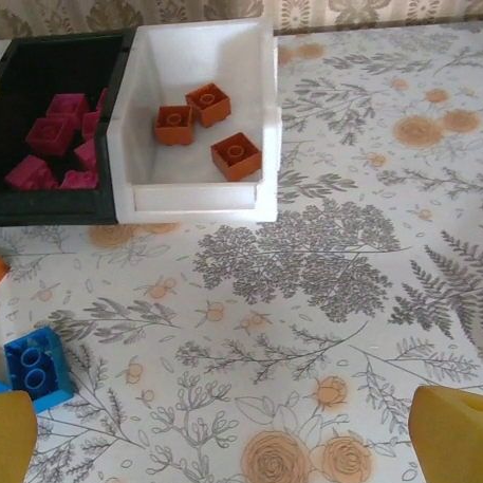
1. I'd like the real length of the blue lego at (x=35, y=356), please. (in inches) Roughly is fine. Write numbers in words.
Two inches
2. How far is the blue lego at (x=35, y=356) from where the picture was taken (inches)? Roughly is fine. Write numbers in words.
Eleven inches
